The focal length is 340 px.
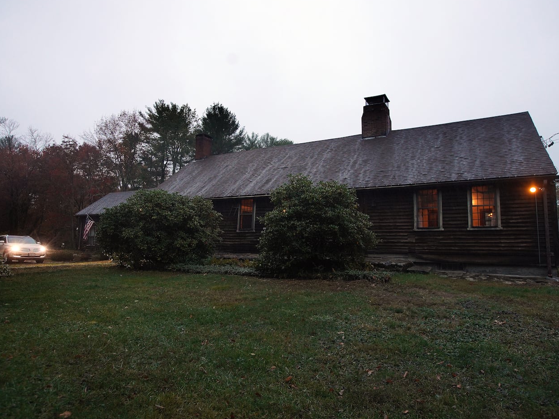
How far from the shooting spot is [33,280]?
384 inches

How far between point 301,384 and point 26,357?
3000 mm

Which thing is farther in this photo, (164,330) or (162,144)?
(162,144)

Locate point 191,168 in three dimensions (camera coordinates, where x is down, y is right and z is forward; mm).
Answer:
(-2961, -6313, 24269)

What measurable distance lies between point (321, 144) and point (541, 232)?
11.6 metres

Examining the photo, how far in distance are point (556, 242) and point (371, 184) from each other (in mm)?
6558

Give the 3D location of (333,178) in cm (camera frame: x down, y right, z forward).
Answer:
(-146, 249, 1589)

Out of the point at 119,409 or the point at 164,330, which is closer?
the point at 119,409

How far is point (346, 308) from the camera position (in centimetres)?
644

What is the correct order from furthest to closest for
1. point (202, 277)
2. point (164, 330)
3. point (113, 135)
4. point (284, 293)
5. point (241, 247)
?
point (113, 135) > point (241, 247) > point (202, 277) > point (284, 293) > point (164, 330)

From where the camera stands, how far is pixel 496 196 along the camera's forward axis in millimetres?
12610

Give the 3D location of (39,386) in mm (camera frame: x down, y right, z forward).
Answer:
(1632, -2211, 3078)

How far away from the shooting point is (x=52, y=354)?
151 inches

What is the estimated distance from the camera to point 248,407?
3.09m

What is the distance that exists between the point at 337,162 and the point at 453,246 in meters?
6.73

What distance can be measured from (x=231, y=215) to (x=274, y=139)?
31133 mm

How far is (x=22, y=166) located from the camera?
98.5 ft

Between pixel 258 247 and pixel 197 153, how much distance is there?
16212 millimetres

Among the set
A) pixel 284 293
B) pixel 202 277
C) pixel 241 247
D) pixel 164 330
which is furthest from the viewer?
pixel 241 247

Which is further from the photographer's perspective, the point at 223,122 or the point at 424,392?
the point at 223,122

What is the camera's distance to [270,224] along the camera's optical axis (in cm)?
1128

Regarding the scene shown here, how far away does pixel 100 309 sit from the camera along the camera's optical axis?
6.00 meters

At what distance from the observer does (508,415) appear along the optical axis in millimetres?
2962
